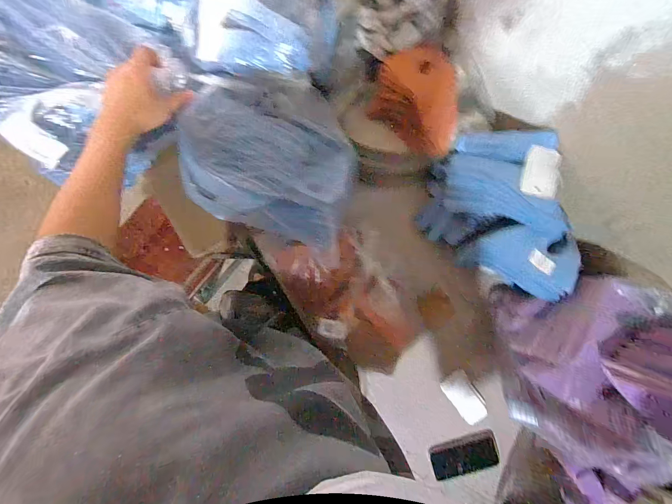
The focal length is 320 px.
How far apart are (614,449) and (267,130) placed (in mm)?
784

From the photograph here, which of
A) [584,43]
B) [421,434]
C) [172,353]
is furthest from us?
[421,434]

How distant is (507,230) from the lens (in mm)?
610

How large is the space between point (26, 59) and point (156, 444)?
693 mm

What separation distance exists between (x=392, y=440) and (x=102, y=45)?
2.441ft

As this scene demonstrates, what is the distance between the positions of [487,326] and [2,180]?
2.149m

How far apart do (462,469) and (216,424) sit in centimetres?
74.3

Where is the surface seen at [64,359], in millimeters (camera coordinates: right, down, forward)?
(-180, 71, 210)

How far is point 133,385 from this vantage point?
0.692 feet

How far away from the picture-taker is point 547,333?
24.00 inches

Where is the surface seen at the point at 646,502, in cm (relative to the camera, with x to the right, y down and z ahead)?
(70.6, 57.1, 72.1)

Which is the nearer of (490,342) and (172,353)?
(172,353)

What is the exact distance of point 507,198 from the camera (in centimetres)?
59.2

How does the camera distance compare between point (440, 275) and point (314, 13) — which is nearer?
point (314, 13)

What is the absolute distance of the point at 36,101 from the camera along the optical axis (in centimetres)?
46.1

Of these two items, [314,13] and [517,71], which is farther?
[517,71]

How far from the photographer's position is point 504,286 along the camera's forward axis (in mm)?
705

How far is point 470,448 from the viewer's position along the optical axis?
0.747m

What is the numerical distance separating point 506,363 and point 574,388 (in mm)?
120

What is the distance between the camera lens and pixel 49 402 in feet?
0.615

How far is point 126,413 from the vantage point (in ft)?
0.618

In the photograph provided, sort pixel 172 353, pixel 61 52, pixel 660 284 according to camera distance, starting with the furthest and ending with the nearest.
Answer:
1. pixel 660 284
2. pixel 61 52
3. pixel 172 353

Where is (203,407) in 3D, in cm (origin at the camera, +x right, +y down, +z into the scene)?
(-10.0, 11.7, 23.8)
